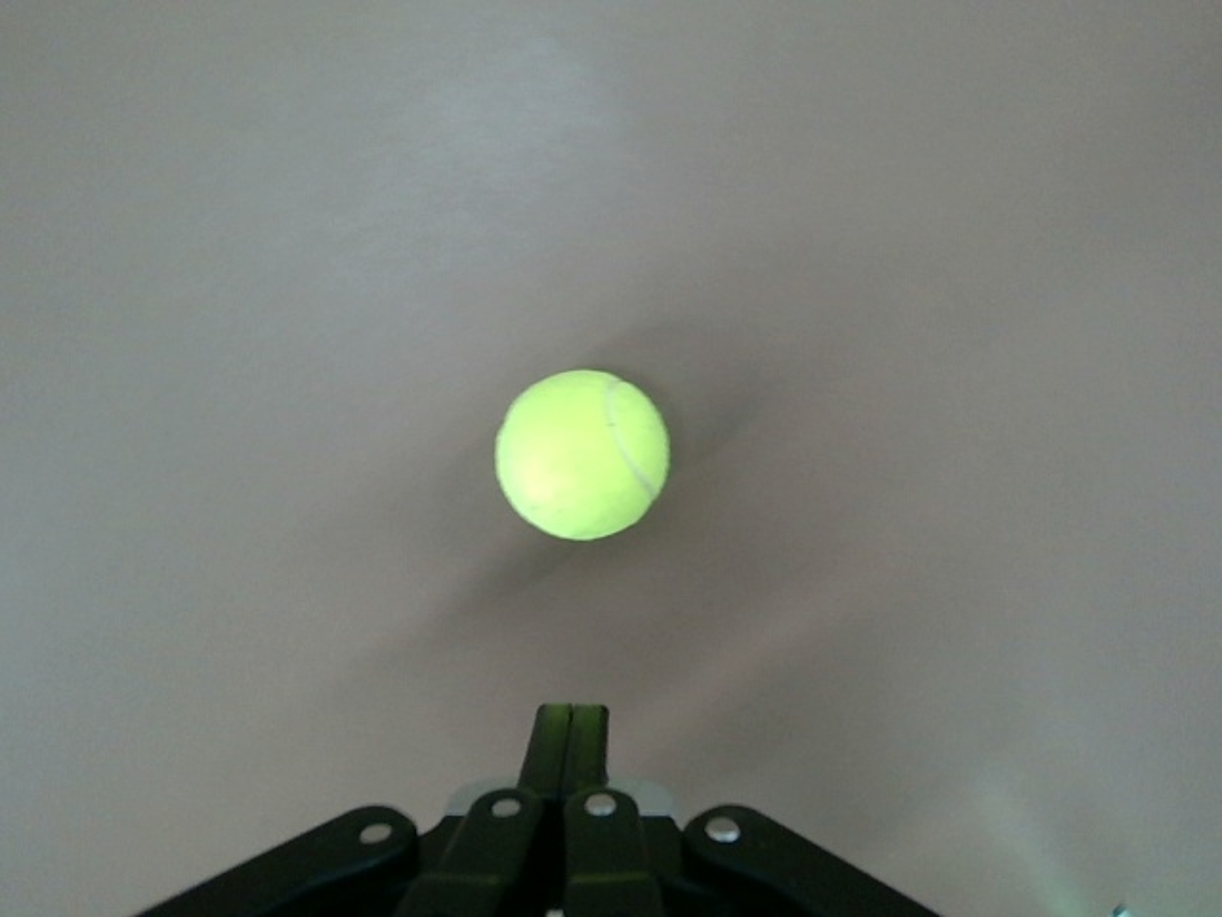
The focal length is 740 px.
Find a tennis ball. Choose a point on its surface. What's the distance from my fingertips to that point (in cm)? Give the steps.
Where the fingertips would meet: at (570, 746), depth ≈ 16.4 cm
Tennis ball: at (583, 447), depth ≈ 26.6 cm
Ahead = object depth − fingertip depth = 26.6 − 16.4 = 10.2 cm
Right of the fingertips ≈ -0.2 cm
Down from the fingertips ≈ -6.9 cm
Total distance = √(ahead² + right² + down²) = √(10.2² + (-0.2)² + (-6.9)²) = 12.3 cm
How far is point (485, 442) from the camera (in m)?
0.31
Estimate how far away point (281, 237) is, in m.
0.28
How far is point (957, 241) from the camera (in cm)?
31.3
